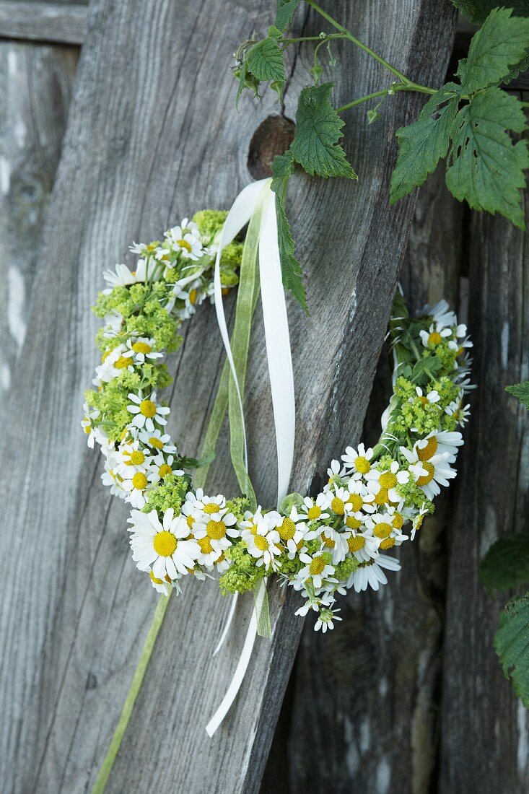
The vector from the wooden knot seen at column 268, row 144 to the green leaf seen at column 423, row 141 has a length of 14 centimeters.
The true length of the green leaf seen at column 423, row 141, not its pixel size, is 7 centimeters.
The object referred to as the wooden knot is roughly 4 centimeters long.
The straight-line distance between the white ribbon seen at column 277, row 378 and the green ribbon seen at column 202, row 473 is 8 centimeters.
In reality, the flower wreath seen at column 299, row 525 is 19 centimeters wide.
